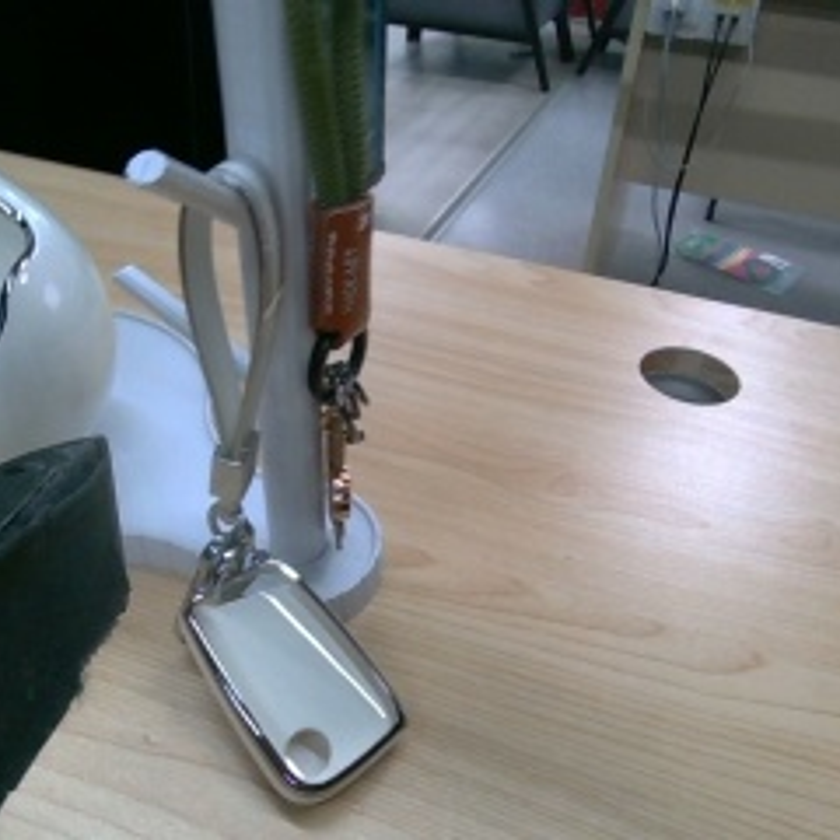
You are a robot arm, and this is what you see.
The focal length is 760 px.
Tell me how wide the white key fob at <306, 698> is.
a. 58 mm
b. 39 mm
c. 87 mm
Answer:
b
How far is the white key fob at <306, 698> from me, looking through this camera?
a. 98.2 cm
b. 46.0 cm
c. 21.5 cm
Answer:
c
